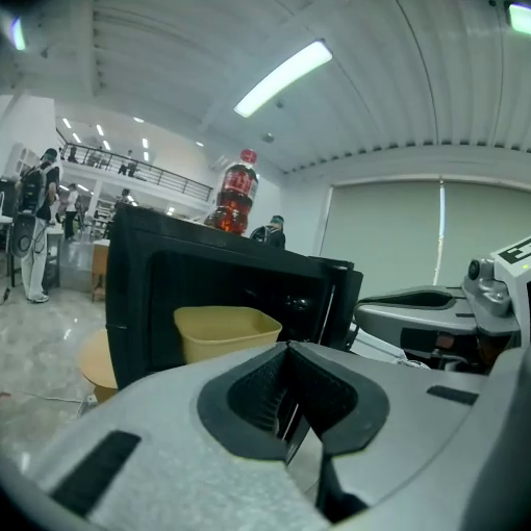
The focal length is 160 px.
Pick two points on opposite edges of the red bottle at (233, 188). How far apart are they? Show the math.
Real size ~ 5.4 cm
Edges: (221, 184), (254, 196)
Apparent size = sqrt((254 - 221)**2 + (196 - 184)**2) = 35 px
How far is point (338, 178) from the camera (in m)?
2.299
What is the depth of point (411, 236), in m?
1.667
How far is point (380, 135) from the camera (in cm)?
150.2
